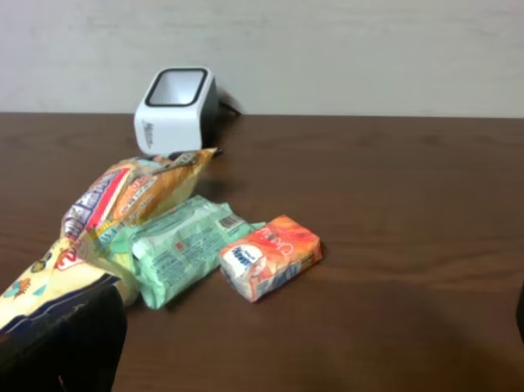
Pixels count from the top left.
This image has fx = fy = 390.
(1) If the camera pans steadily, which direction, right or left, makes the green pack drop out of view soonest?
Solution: right
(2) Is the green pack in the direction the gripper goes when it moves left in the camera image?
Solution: yes
